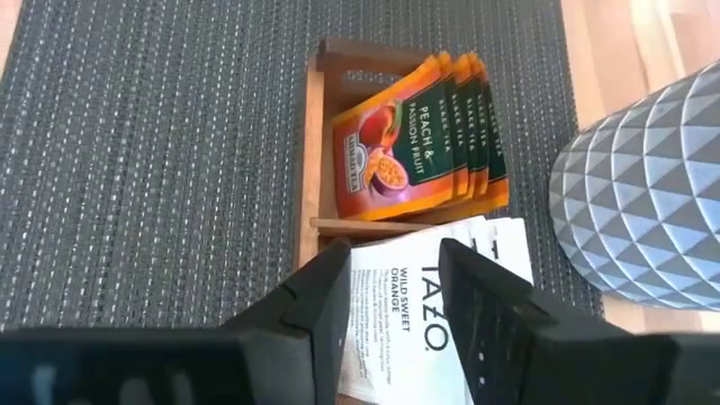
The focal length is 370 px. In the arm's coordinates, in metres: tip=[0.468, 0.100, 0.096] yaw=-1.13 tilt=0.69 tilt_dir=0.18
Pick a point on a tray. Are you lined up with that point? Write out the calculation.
Tray: pixel (317, 147)
Spot straight below the gripper: (361, 280)
Gap right in the picture ≈ -0.020 m
Gap up in the picture ≈ 0.058 m
Picture right, in the arm's axes = (cos(yaw), sin(yaw)) = (cos(-1.13), sin(-1.13)) = (0.427, -0.904)
Picture up, in the arm's axes = (-sin(yaw), cos(yaw)) = (0.904, 0.427)
Move = gap right × picture right + gap up × picture up = -0.020 × (0.427, -0.904) + 0.058 × (0.904, 0.427) = (0.044, 0.043) m
New position = tip + move = (0.468, 0.100) + (0.044, 0.043) = (0.512, 0.143) m
Distance to move = √(0.044² + 0.043²) = 0.062 m
Lined up (within 0.02 m)? 0.062 ≥ 0.02, so no
